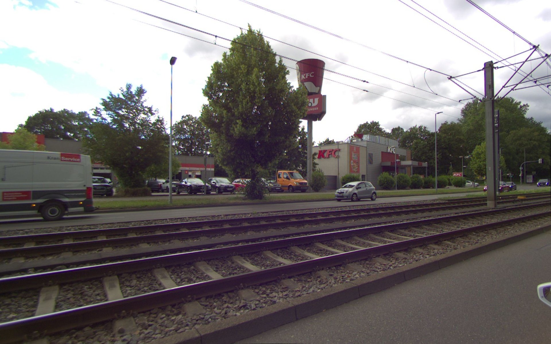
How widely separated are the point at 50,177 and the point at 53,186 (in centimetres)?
30

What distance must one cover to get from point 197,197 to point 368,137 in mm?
39755

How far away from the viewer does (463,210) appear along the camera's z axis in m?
12.1

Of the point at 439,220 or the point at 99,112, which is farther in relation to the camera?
the point at 99,112

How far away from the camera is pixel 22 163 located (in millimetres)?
10018

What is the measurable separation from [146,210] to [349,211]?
9.49 m

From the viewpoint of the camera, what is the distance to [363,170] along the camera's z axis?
46216 millimetres

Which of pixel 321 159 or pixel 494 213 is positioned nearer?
pixel 494 213

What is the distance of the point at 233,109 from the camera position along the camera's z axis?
697 inches

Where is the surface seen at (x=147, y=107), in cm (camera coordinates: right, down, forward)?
(-1039, -509, 2249)

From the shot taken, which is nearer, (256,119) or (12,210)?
(12,210)

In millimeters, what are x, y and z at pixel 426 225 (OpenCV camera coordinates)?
(4432, 1485, 8445)

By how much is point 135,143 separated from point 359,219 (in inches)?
701

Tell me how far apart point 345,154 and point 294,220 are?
35.3 meters

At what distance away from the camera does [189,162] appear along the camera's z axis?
63501 mm

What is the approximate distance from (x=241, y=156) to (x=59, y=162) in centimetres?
1011

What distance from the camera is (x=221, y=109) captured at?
18067 millimetres

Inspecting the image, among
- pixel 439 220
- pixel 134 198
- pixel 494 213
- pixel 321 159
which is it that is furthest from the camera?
pixel 321 159

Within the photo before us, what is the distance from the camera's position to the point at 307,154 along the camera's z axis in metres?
33.0

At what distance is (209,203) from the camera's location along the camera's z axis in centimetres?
1709

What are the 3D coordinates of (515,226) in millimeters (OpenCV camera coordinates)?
(6642, 1409, 7890)

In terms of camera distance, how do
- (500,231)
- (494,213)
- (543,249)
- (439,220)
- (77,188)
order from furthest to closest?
(494,213) > (77,188) > (439,220) > (500,231) > (543,249)

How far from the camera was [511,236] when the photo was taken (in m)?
6.83
